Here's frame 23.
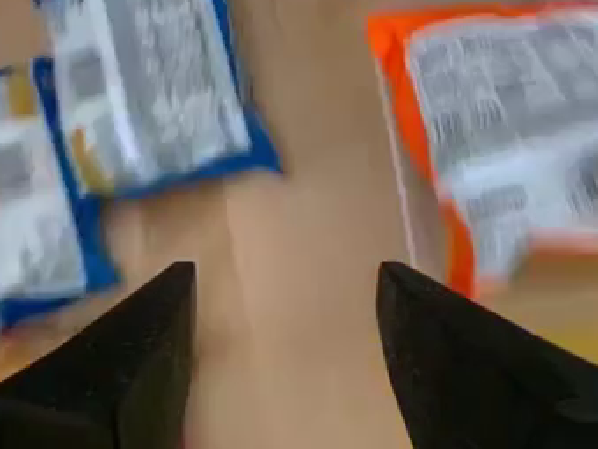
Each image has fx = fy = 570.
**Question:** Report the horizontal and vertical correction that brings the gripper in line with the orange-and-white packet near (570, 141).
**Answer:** right: 10.3 cm; up: 0.4 cm

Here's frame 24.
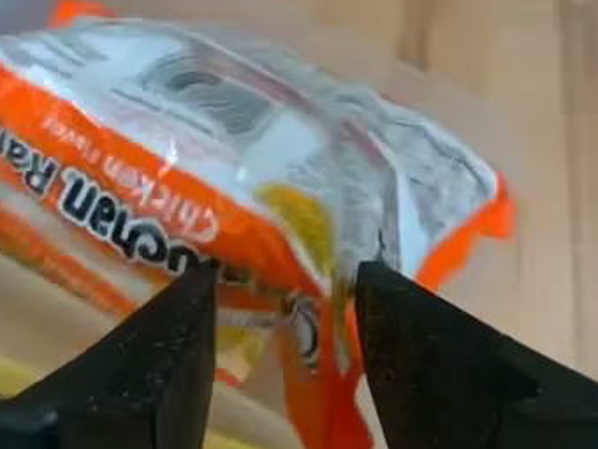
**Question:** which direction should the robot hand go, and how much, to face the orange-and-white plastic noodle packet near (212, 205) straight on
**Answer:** left: 1.4 cm; up: 1.4 cm

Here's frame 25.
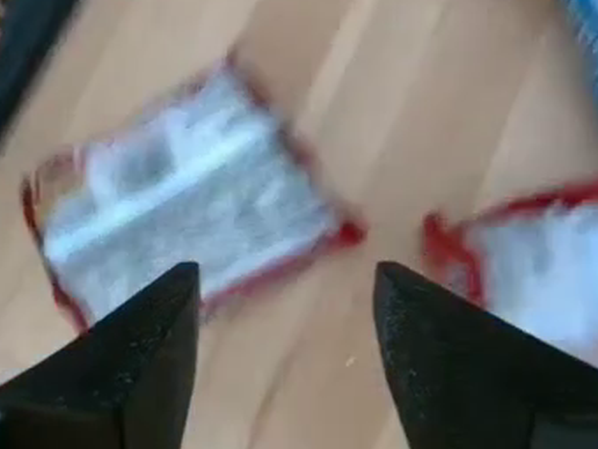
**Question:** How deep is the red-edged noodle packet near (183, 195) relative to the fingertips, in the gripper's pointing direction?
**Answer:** 14.6 cm

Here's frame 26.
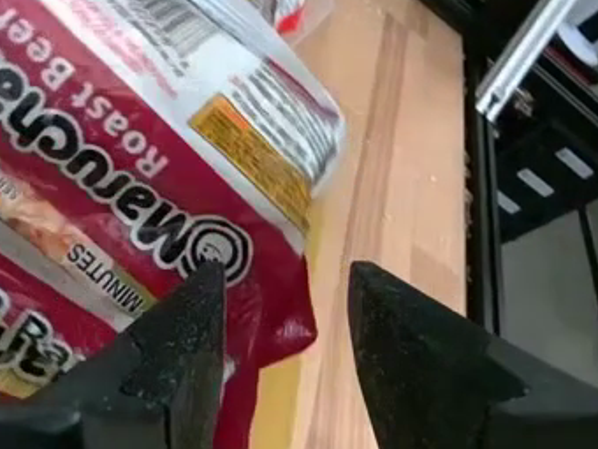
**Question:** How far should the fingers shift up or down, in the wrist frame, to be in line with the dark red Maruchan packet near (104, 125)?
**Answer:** up: 2.6 cm

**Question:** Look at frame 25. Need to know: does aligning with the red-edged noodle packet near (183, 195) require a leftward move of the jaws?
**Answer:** yep

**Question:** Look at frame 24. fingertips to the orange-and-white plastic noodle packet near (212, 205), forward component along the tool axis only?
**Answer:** 0.7 cm

